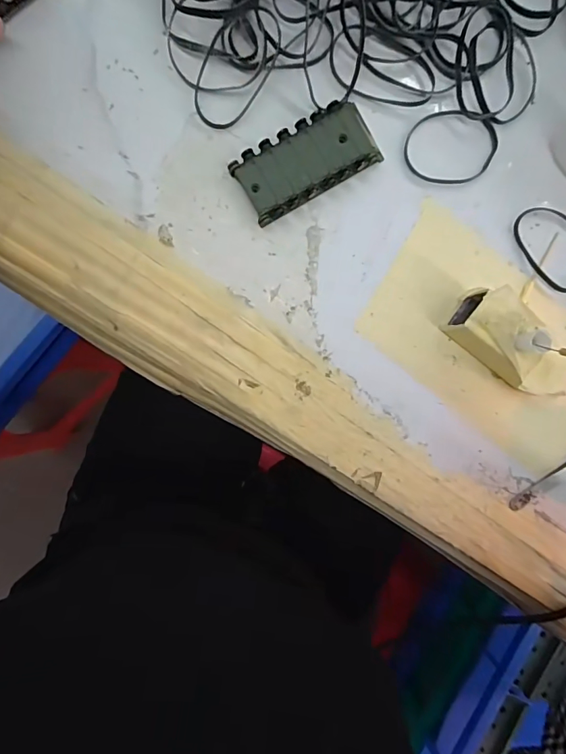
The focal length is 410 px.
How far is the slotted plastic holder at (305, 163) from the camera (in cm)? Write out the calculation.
Opposite edges: (245, 193), (367, 126)
Real span ≈ 9.1 cm
Span in the image = √((367 - 245)² + (193 - 126)²) = 139 px
Depth = focal length · real span / span in the image = 410 · 9.1 / 139 = 26.8 cm
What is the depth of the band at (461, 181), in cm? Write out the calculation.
Opposite edges: (403, 147), (497, 147)
Real span ≈ 6.5 cm
Span in the image = 497 - 403 = 94 px
Depth = focal length · real span / span in the image = 410 · 6.5 / 94 = 28.4 cm
